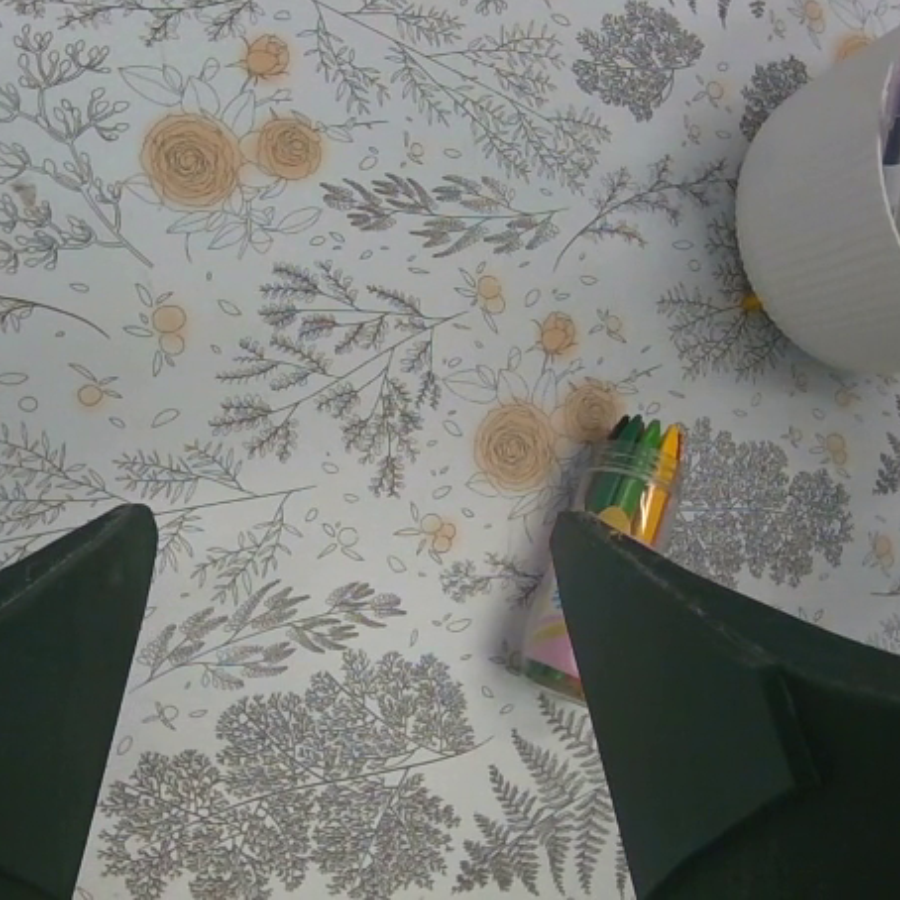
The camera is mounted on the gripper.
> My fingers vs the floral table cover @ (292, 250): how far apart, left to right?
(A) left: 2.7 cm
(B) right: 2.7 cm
(A) left: 2.7 cm
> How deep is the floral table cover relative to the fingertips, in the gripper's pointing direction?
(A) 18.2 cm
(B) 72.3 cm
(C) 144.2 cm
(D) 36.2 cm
(A) 18.2 cm
